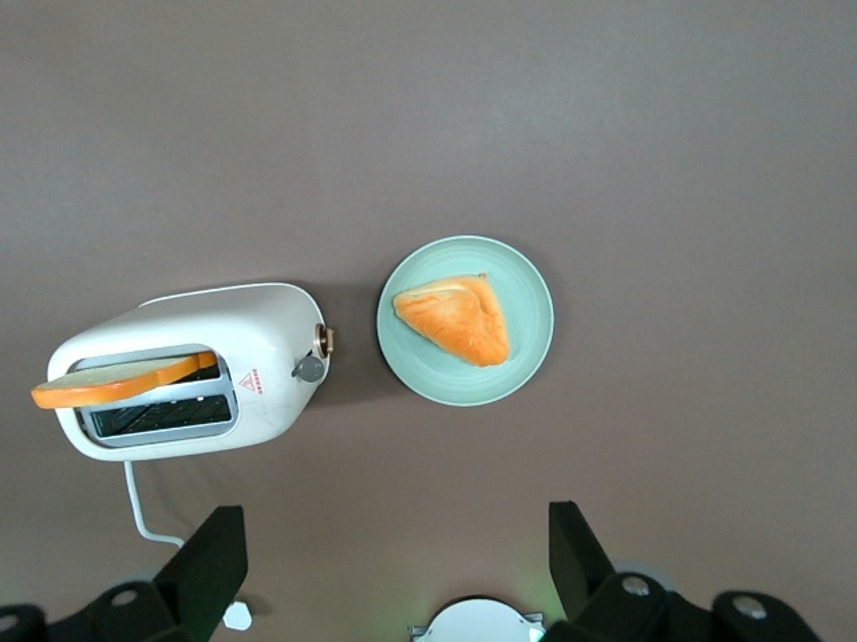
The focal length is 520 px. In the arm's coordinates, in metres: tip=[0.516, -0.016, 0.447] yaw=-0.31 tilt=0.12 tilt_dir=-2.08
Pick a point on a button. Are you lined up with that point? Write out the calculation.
Button: pixel (311, 367)
Where the gripper would land: (436, 271)
Gap right in the image ≈ -0.112 m
Gap up in the image ≈ -0.064 m
Image right, in the arm's axes = (cos(yaw), sin(yaw)) = (cos(-0.31), sin(-0.31)) = (0.952, -0.305)
Image up, in the arm's axes = (-sin(yaw), cos(yaw)) = (0.305, 0.952)
Move = gap right × image right + gap up × image up = -0.112 × (0.952, -0.305) + (-0.064) × (0.305, 0.952) = (-0.126, -0.027) m
Goal = tip + move = (0.516, -0.016) + (-0.126, -0.027) = (0.390, -0.043) m
Distance to move = √((-0.126)² + (-0.027)²) = 0.129 m
Lined up (within 0.02 m)? 0.129 ≥ 0.02, so no
